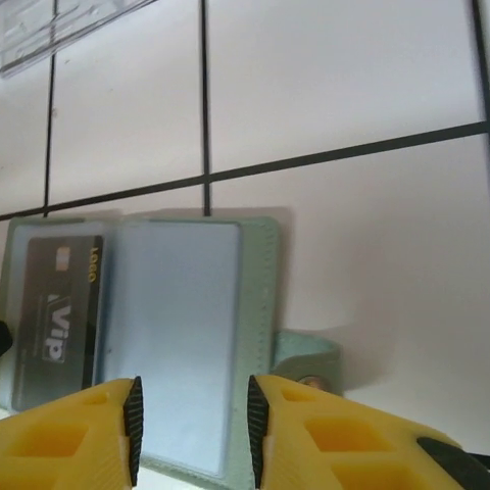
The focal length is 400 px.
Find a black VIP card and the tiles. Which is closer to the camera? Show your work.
Black VIP card: at (64, 301), depth: about 19.1 cm
Tiles: at (350, 83), depth: about 14.7 cm
Depths: 14.7 < 19.1
Answer: tiles
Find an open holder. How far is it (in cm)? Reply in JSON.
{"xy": [167, 338], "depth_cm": 16.3}
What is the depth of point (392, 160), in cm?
13.7
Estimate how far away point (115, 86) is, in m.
0.207
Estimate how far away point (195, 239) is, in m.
0.163
